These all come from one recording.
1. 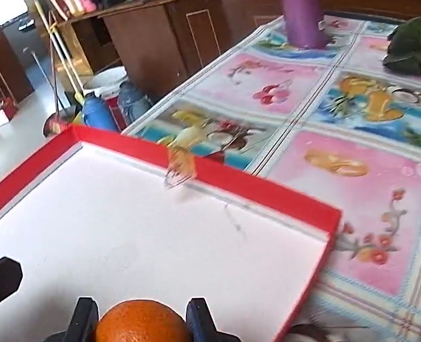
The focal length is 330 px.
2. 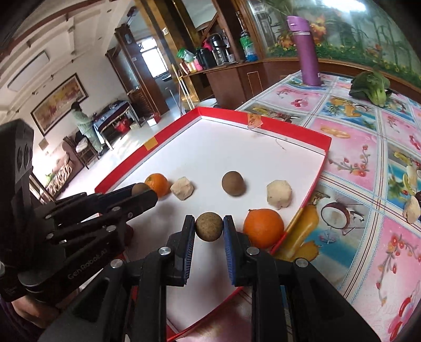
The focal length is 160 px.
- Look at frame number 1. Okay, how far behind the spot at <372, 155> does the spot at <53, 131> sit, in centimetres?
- 190.0cm
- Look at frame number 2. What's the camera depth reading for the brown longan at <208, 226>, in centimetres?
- 10.9cm
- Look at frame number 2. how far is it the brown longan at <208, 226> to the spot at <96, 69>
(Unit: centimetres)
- 527.5cm
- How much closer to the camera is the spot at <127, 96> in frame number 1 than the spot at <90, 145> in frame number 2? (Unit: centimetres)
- 127.3cm
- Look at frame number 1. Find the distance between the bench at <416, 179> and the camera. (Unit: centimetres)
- 22.1cm
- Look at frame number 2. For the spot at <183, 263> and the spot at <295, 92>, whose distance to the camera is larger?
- the spot at <295, 92>
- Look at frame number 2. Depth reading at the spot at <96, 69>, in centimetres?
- 298.8cm
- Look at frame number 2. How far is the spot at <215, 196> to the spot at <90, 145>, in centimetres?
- 384.1cm
